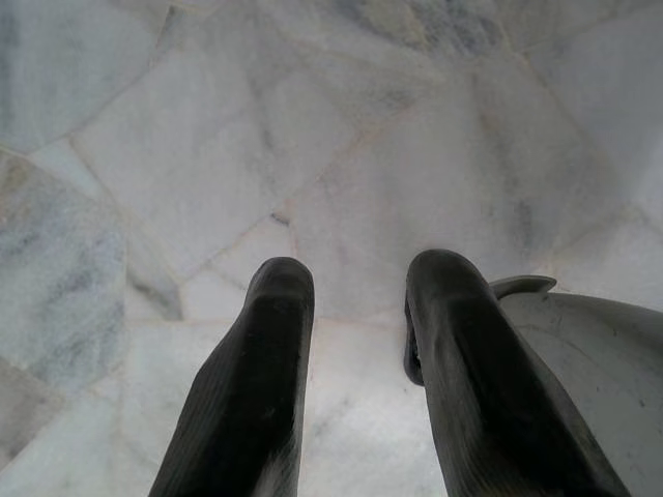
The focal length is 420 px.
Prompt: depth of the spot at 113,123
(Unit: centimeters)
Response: 67.7 cm

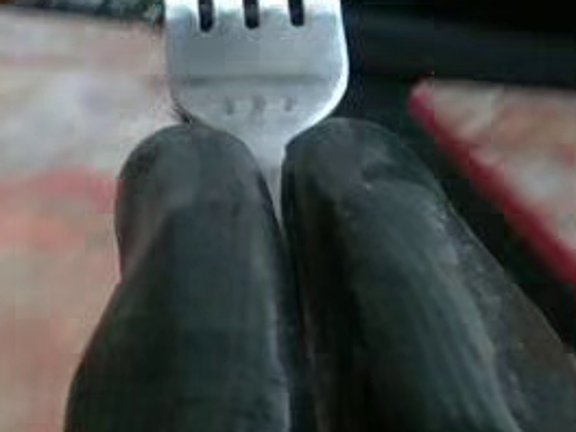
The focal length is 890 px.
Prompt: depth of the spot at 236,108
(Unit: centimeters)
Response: 10.9 cm

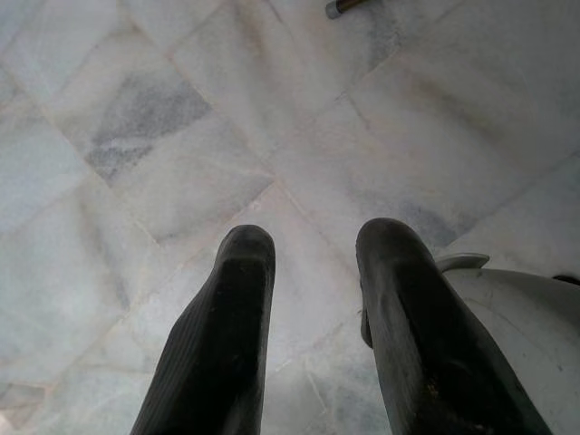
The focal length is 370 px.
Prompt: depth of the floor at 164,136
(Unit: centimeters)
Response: 68.5 cm

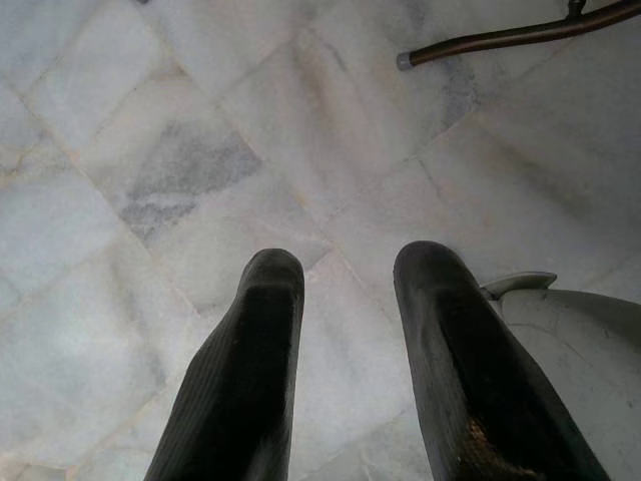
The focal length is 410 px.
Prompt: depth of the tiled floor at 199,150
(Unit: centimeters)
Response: 68.0 cm

